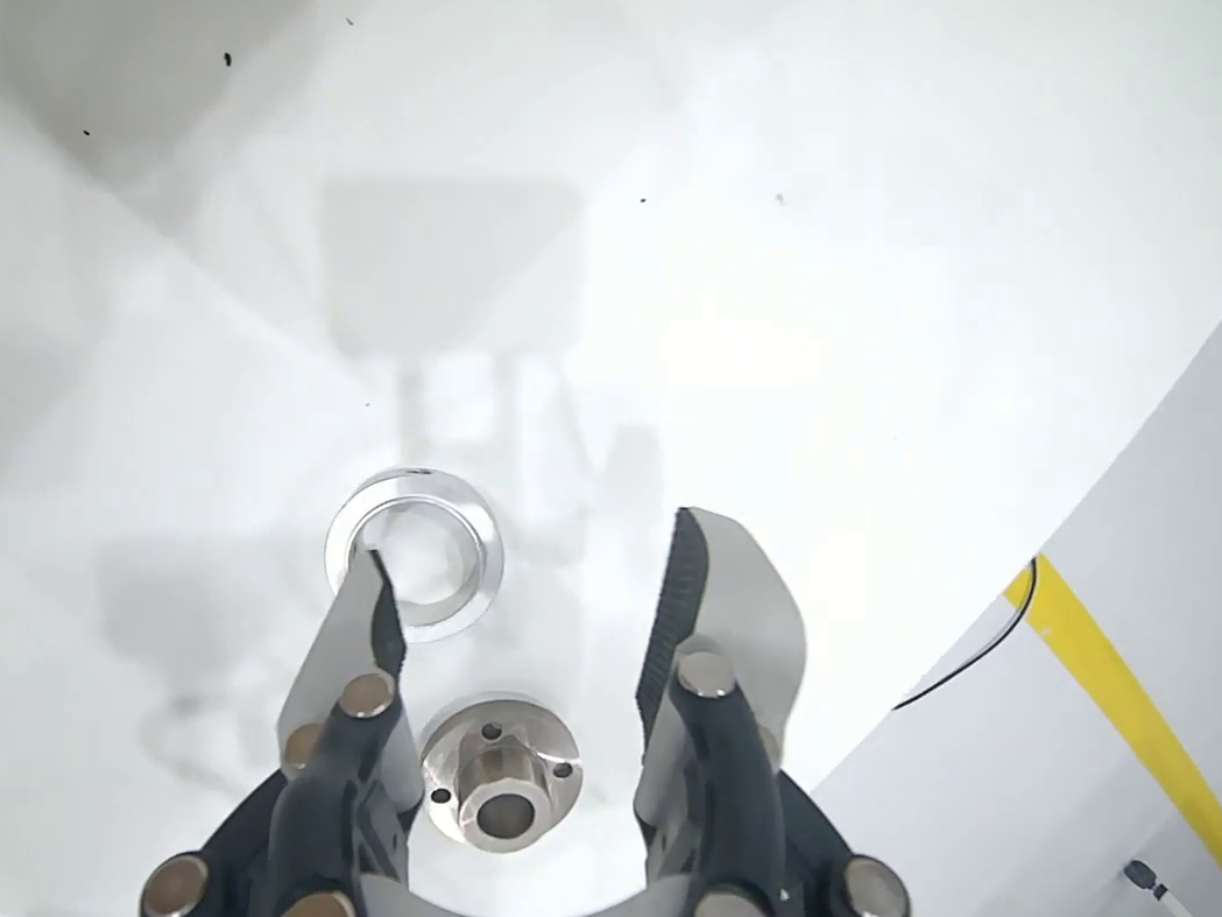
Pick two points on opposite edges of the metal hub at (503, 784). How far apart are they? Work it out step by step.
Real span ≈ 4.6 cm
Edge pixels: (495, 699), (511, 852)
Apparent span = √((511 - 495)² + (852 - 699)²) = 154 px
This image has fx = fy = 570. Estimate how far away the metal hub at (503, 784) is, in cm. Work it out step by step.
Distance from the camera = focal length · real span / apparent span = 570 · 4.6 / 154 = 17.0 cm
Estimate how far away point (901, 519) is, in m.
0.187
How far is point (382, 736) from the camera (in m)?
0.083
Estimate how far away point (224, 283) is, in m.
0.140
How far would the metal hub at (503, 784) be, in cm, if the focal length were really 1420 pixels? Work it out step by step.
Distance from the camera = focal length · real span / apparent span = 1420 · 4.6 / 154 = 42.4 cm
